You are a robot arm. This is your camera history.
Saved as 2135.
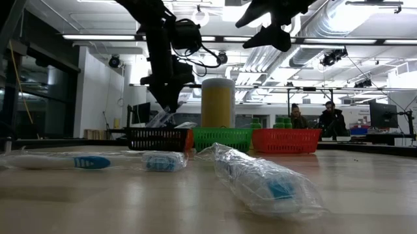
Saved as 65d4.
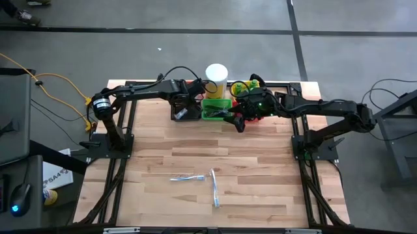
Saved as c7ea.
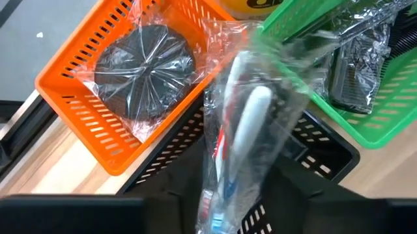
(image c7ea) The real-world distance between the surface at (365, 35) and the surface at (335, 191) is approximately sixteen centimetres.
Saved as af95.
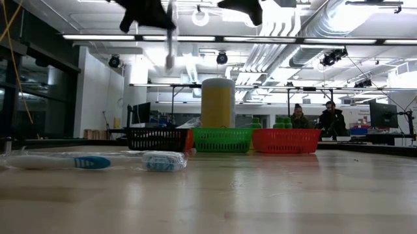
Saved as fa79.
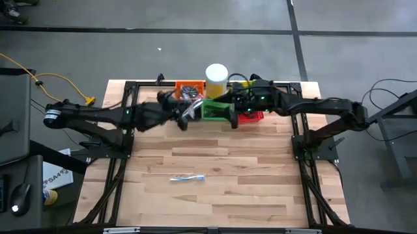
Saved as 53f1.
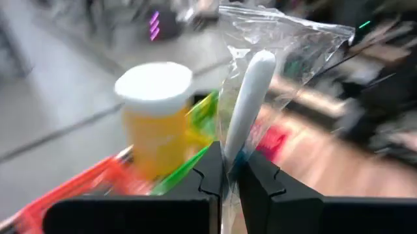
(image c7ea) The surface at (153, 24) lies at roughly eighteen centimetres from the camera.
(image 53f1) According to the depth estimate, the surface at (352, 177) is forty-eight centimetres from the camera.
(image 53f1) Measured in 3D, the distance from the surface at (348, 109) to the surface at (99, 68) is two hundred eighty-five centimetres.
